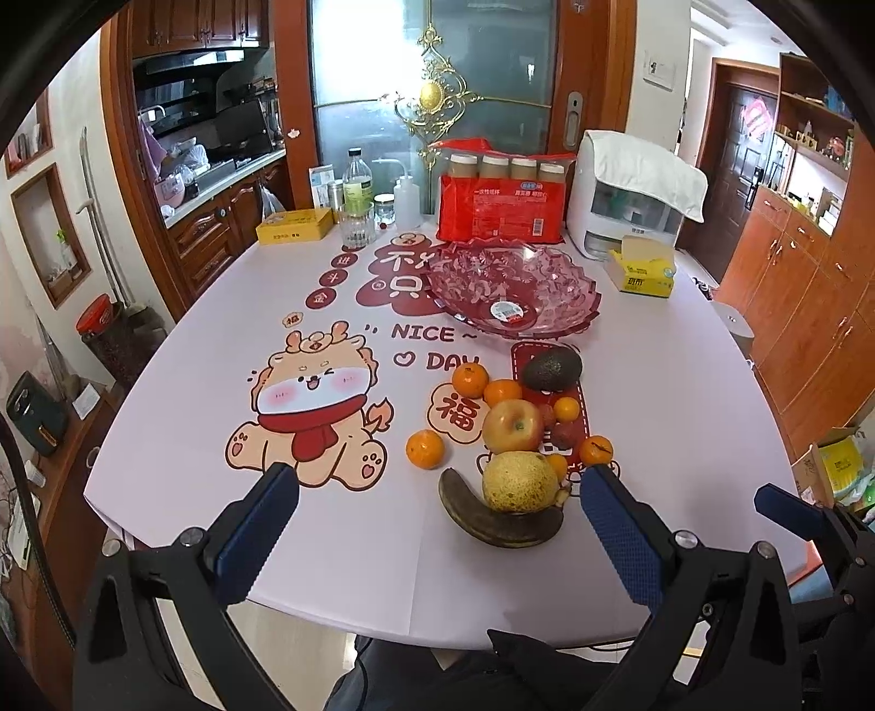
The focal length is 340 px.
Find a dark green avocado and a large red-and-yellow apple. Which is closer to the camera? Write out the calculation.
Dark green avocado: at (557, 368), depth ≈ 39.2 cm
Large red-and-yellow apple: at (514, 423), depth ≈ 33.3 cm
Comparison: 33.3 < 39.2
Answer: large red-and-yellow apple
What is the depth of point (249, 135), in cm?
154.7
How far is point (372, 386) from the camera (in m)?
0.427
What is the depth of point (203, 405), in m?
0.399
